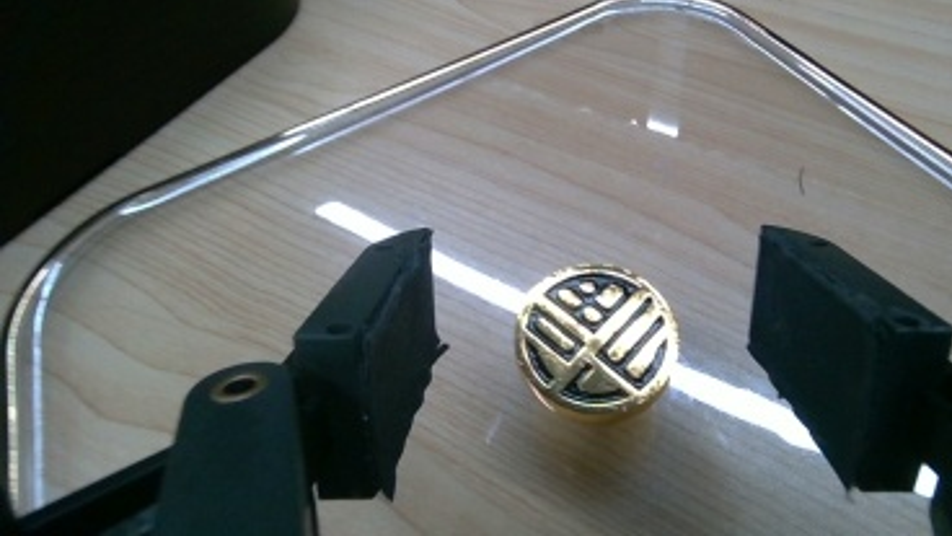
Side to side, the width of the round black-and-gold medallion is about 3.1 cm.
